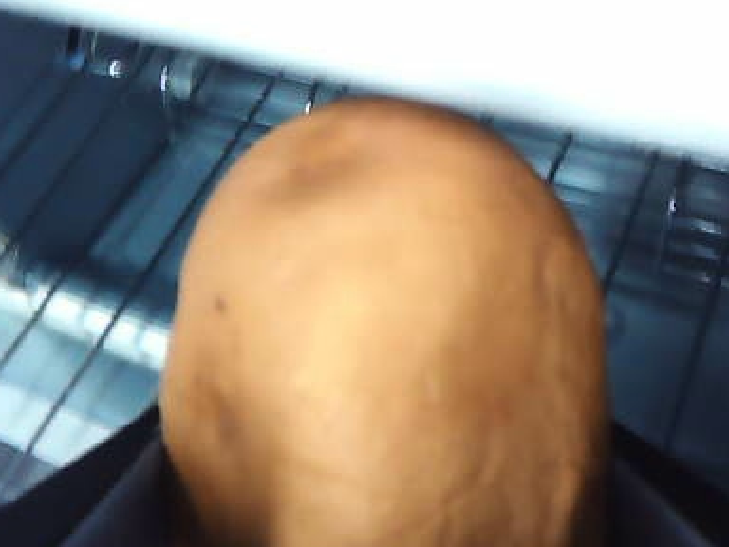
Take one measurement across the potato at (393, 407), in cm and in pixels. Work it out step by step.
True size ~ 5.5 cm
Edge pixels: (162, 407), (606, 407)
Apparent size = 606 - 162 = 444 px
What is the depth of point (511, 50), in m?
0.071
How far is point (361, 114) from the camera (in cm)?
10.4
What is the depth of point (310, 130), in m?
0.105
